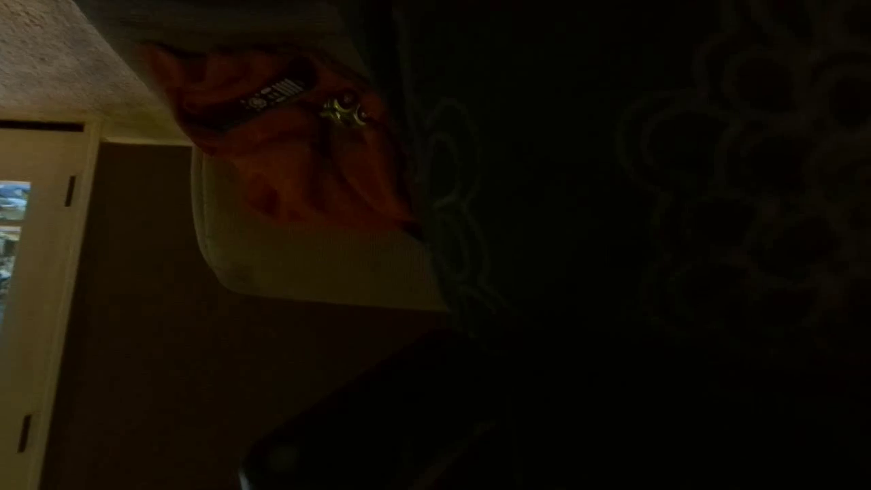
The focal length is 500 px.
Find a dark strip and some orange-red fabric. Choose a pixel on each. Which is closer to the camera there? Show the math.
Dark strip: pixel (25, 422), depth: about 141.7 cm
Orange-red fabric: pixel (316, 186), depth: about 86.0 cm
Depths: 86.0 < 141.7
Closer to the camera: orange-red fabric
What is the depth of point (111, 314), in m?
1.50
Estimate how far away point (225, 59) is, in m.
0.70
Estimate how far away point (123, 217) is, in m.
1.59
